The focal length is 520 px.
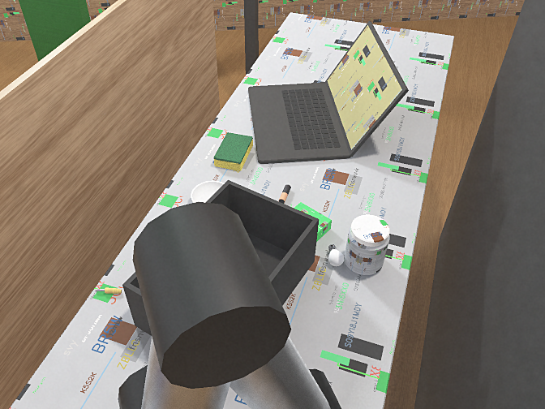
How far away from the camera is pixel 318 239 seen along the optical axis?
106.5 centimetres

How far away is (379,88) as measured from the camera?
4.023ft

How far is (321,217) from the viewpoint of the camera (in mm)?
1075

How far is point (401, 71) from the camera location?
1.55 m

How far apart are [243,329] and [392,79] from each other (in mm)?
960

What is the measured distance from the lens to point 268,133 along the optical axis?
4.280 ft

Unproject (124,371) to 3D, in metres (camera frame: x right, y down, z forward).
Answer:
(-0.245, 0.276, 0.853)

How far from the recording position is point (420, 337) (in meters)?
1.97

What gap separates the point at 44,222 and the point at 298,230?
0.67m

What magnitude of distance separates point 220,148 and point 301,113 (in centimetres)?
26.3

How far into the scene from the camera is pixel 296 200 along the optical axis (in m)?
1.15

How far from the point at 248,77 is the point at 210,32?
539 millimetres

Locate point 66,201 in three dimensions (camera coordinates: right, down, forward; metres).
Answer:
(-0.533, -0.007, 1.323)

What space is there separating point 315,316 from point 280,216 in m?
0.19

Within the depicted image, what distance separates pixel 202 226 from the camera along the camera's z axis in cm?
38.0

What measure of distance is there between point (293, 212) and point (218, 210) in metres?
0.56

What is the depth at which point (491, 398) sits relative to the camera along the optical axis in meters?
0.87

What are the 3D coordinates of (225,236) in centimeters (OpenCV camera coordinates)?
(-3.5, 2.3, 38.0)
